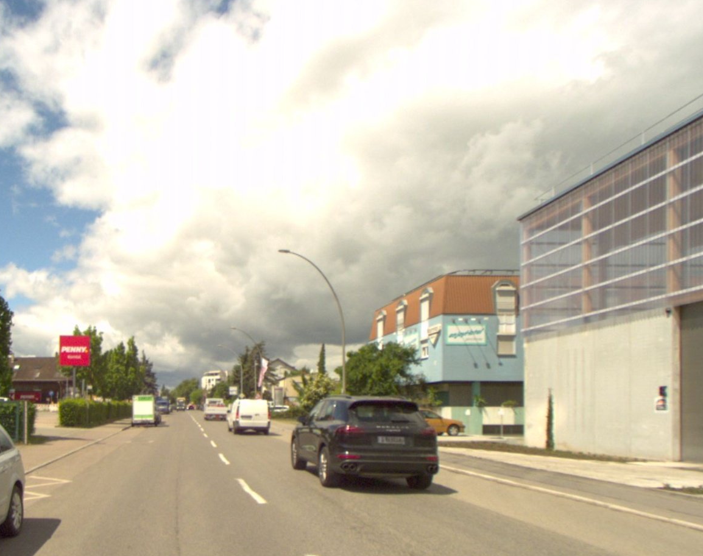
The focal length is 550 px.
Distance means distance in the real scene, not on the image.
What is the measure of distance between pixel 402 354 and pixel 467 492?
33720mm

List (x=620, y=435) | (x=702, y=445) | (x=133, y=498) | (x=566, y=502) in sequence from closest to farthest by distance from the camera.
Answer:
1. (x=133, y=498)
2. (x=566, y=502)
3. (x=702, y=445)
4. (x=620, y=435)

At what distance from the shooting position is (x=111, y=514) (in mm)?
7440

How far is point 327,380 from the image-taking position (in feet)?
197

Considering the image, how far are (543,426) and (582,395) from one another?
10.6 ft

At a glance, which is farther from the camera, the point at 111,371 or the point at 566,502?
the point at 111,371

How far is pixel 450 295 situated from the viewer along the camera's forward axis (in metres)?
45.0

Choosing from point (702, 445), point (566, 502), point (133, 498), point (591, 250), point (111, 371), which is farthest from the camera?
point (111, 371)

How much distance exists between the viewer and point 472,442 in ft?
83.6

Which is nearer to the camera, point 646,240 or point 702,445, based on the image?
point 702,445

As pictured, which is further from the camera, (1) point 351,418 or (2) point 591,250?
(2) point 591,250

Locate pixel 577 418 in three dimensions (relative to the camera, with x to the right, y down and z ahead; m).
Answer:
(10.24, 6.92, 30.03)

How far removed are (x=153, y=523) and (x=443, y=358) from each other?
124ft

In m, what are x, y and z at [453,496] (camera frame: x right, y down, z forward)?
(1.61, 3.51, 9.33)

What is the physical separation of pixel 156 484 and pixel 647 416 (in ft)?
72.5

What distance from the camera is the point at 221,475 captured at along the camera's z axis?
11597 millimetres

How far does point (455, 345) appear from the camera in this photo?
43915 mm

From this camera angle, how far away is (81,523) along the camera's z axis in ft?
22.1

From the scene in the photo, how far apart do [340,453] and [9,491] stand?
16.8ft

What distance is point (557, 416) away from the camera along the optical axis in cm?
3131

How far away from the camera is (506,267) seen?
47.7 meters

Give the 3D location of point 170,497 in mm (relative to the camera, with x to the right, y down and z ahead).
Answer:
(-3155, 3837, 9068)

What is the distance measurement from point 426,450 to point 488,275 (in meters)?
38.4
